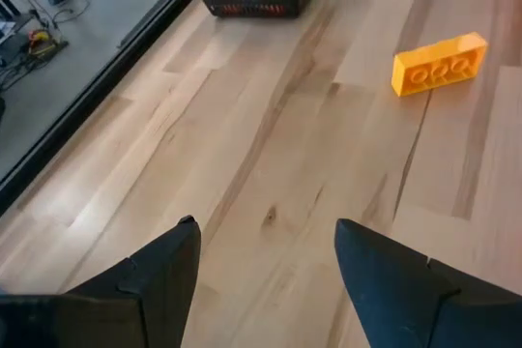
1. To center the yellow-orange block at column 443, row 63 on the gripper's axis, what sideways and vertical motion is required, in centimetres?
It's 15.5 cm right and 5.6 cm up.
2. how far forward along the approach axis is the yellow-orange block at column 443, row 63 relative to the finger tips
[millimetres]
The yellow-orange block at column 443, row 63: 174 mm.
